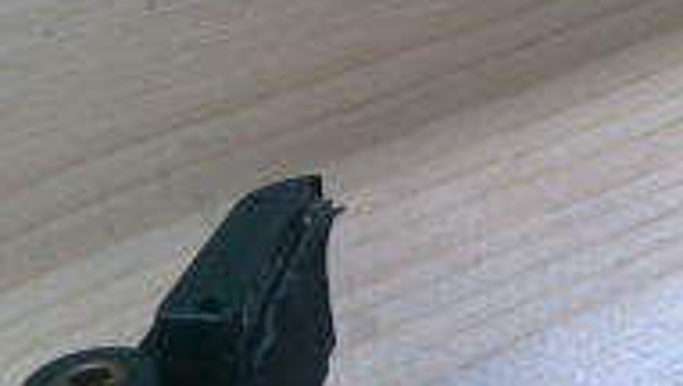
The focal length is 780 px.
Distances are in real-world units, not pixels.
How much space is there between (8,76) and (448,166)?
4.05 inches

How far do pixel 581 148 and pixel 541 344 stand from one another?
0.046 m

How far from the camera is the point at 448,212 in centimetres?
15.4

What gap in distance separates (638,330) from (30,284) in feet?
0.376

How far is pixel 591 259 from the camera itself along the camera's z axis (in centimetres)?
14.5

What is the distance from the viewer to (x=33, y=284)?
15.6cm

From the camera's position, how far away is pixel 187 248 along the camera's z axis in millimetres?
157

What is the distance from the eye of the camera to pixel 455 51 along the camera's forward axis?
178 mm

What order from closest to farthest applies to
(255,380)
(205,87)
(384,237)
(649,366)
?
(255,380) < (649,366) < (384,237) < (205,87)

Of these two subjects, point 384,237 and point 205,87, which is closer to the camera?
point 384,237

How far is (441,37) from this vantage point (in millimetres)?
181

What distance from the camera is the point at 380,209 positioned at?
15.7 cm

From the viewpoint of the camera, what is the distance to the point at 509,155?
0.525ft

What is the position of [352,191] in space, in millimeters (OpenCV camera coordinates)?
(3, 0, 160)

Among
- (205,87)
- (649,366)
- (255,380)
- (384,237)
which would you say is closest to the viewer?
(255,380)

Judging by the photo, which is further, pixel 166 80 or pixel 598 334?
pixel 166 80

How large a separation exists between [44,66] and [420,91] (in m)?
0.087

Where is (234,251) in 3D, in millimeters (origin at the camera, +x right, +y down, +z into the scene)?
(-11, 6, 83)

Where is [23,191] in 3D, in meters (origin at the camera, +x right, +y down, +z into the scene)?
(-0.064, 0.000, 0.169)

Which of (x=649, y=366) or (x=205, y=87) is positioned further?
(x=205, y=87)

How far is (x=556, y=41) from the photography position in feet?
0.578

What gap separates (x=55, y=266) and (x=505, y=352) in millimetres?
88

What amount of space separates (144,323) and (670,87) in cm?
12.0
